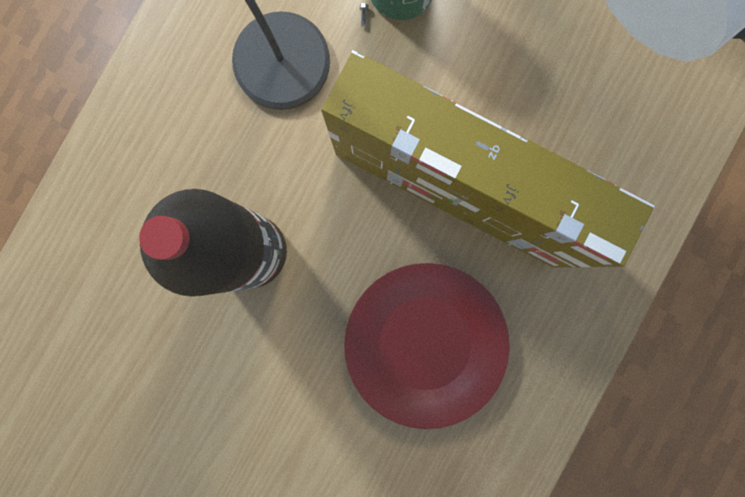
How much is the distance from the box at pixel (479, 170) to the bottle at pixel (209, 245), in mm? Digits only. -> 232
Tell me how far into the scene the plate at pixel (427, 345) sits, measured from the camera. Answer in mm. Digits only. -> 734
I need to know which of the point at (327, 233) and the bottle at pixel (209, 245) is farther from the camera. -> point at (327, 233)
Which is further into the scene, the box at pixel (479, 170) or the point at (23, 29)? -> point at (23, 29)
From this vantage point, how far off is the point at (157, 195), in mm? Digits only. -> 744
